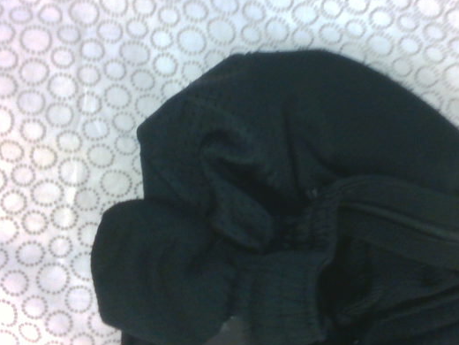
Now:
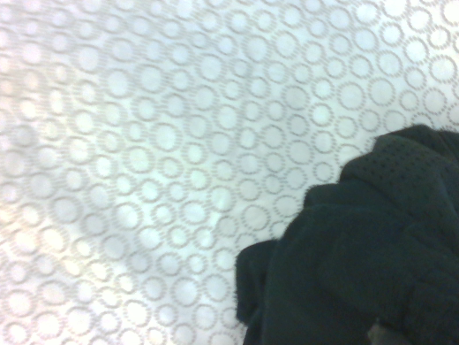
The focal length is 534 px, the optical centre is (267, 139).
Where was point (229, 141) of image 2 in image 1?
[69, 111]
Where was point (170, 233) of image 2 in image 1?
[25, 220]
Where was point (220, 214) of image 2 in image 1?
[75, 188]
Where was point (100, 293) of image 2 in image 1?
out of view
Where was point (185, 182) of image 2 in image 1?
[30, 163]
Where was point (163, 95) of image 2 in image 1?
out of view
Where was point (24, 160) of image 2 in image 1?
out of view
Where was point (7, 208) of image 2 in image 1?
out of view
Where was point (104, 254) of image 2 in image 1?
out of view
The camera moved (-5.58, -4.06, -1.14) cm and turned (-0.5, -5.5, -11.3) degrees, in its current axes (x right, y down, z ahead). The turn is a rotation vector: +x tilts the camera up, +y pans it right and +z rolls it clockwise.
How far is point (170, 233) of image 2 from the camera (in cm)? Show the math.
Same point in image 1: (25, 220)
Lens distortion: small
Corrected for the turn = (25, 220) rotated by (0.5, 5.5, 11.3) degrees = (74, 170)
Disparity in x = 74 − 170 = -96 px
Pixels from centre = 74 − 267 = -193 px
Depth = (focal length × move right − pixels from centre × move ahead) / disparity = (534 × (-5.58) − (-193) × (-1.14)) / (-96) = (-2979.72 − 220.02) / (-96) = -3199.74 / (-96) = 33.3 cm
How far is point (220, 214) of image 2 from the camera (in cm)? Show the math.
Same point in image 1: (75, 188)
Lens distortion: small
Corrected for the turn = (75, 188) rotated by (0.5, 5.5, 11.3) degrees = (126, 149)
Disparity in x = 126 − 220 = -94 px
Pixels from centre = 126 − 267 = -141 px
Depth = (focal length × move right − pixels from centre × move ahead) / disparity = (534 × (-5.58) − (-141) × (-1.14)) / (-94) = (-2979.72 − 160.74) / (-94) = -3140.46 / (-94) = 33.4 cm
